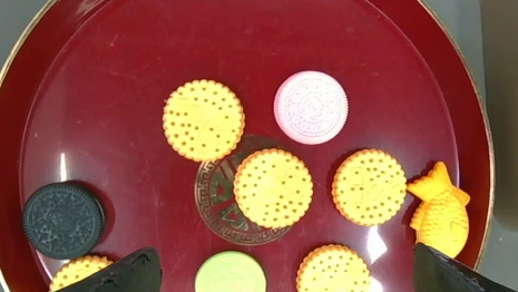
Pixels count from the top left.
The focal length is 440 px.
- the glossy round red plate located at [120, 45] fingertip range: 186mm
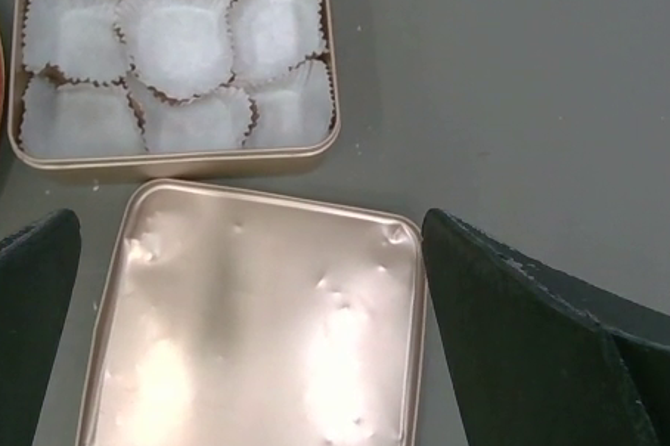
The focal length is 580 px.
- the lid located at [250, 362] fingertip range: 220mm
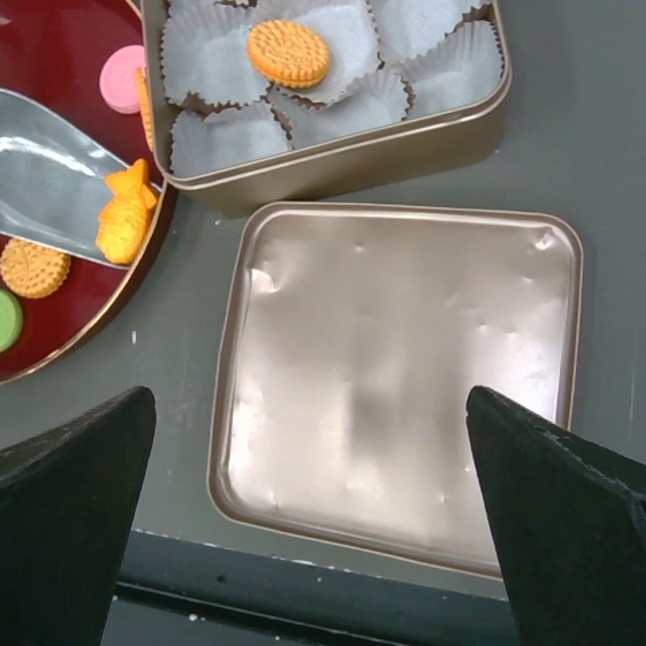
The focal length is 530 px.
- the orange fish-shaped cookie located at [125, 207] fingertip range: 225mm
